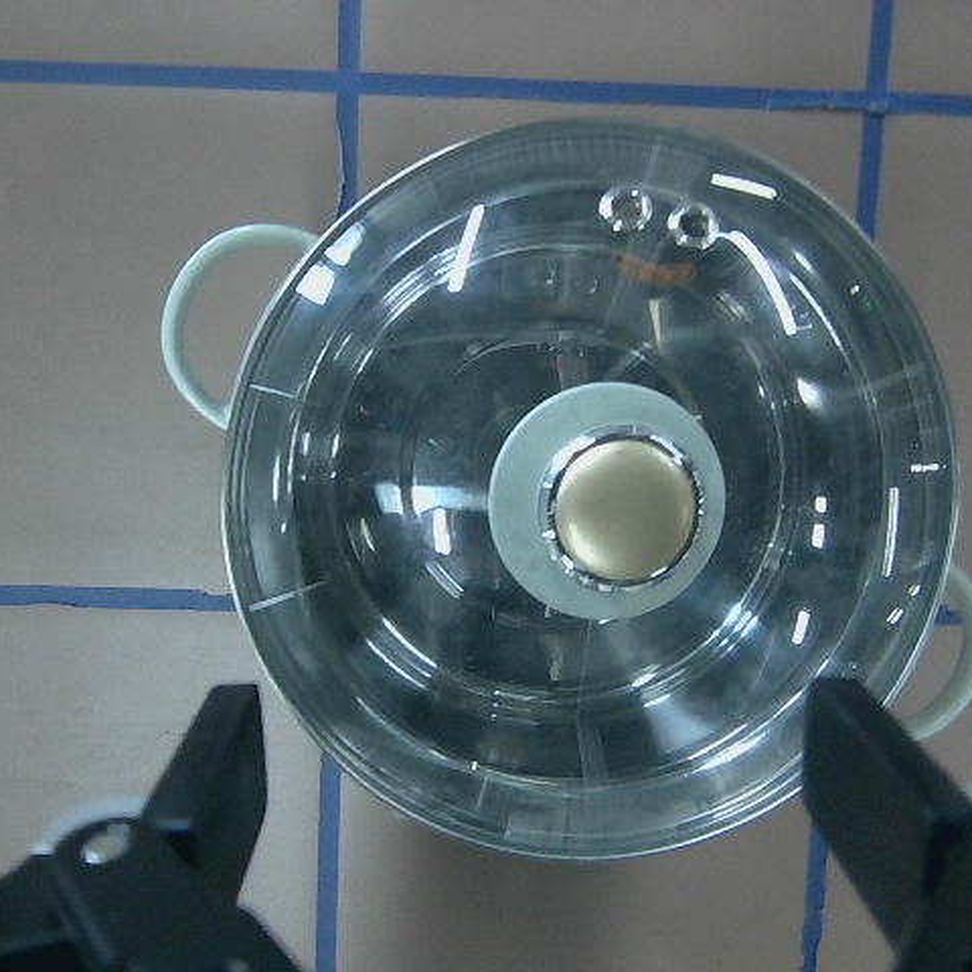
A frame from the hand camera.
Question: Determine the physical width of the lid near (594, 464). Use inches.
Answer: 9.2

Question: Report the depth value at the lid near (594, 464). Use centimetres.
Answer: 25.0

